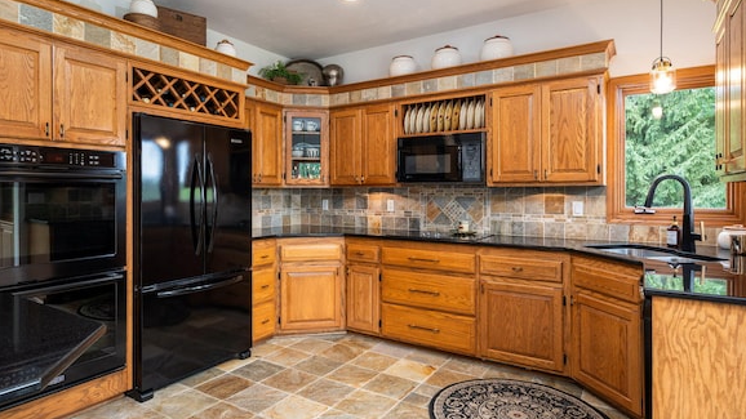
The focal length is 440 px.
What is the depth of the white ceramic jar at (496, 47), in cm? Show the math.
Edges: (481, 49), (513, 49)
Physical size ~ 25.7 cm
Apparent size = 513 - 481 = 32 px
Depth = focal length * physical size / apparent size = 440 * 25.7 / 32 = 353.4 cm
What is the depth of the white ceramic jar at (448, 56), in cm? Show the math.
Edges: (432, 58), (461, 58)
Physical size ~ 25.5 cm
Apparent size = 461 - 432 = 29 px
Depth = focal length * physical size / apparent size = 440 * 25.5 / 29 = 386.9 cm
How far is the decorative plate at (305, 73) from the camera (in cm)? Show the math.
Edges: (285, 66), (323, 72)
Physical size ~ 40.6 cm
Apparent size = sqrt((323 - 285)**2 + (72 - 66)**2) = 38 px
Depth = focal length * physical size / apparent size = 440 * 40.6 / 38 = 470.1 cm
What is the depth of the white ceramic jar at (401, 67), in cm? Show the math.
Edges: (389, 66), (416, 66)
Physical size ~ 25.2 cm
Apparent size = 416 - 389 = 27 px
Depth = focal length * physical size / apparent size = 440 * 25.2 / 27 = 410.7 cm
